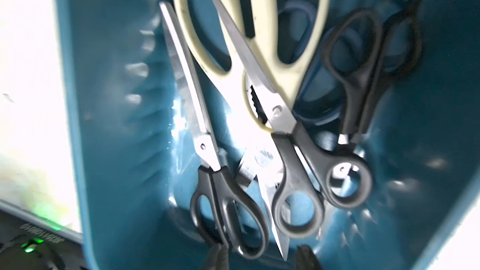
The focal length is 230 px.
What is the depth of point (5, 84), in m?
0.180
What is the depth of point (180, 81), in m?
0.137
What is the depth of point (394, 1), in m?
0.116
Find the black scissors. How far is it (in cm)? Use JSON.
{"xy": [367, 82], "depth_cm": 11.8}
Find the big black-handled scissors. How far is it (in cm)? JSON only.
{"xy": [219, 187], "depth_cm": 15.2}
